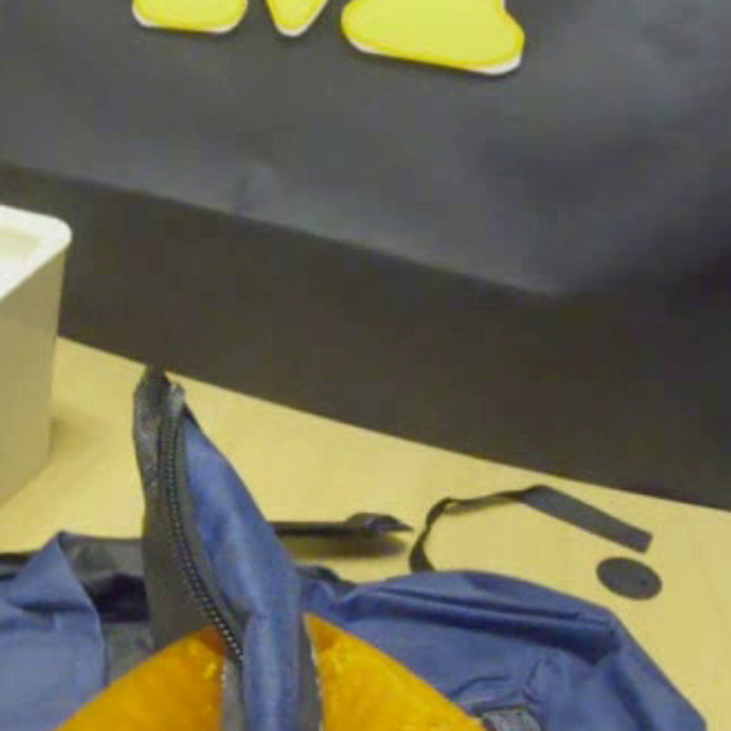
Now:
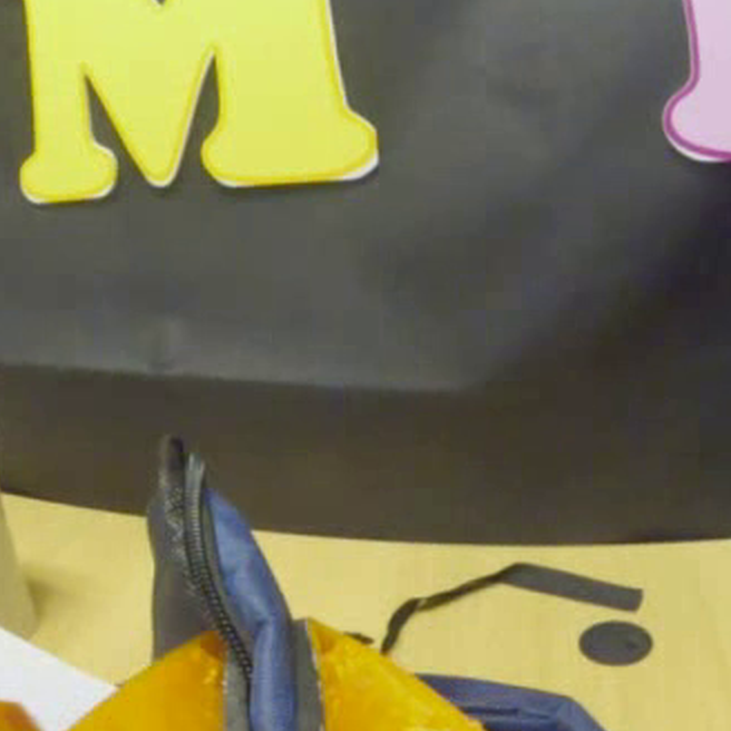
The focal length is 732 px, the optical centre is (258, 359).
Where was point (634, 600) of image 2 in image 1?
[643, 542]
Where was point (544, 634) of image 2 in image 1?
[564, 556]
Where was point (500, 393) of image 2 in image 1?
[572, 307]
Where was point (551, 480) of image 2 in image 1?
[588, 406]
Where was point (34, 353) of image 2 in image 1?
[99, 170]
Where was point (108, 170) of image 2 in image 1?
[235, 8]
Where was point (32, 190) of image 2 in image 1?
[143, 12]
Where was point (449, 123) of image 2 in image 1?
[594, 49]
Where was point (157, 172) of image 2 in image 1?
[288, 21]
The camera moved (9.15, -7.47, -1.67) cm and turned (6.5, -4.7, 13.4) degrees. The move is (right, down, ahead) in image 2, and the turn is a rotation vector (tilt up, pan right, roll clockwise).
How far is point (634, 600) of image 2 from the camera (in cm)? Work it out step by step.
Same point in image 1: (643, 542)
Lens distortion: too large to triangulate
Estimated depth ≈ 49.6 cm
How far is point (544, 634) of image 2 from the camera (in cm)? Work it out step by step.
Same point in image 1: (564, 556)
Lens distortion: too large to triangulate
Estimated depth ≈ 47.9 cm
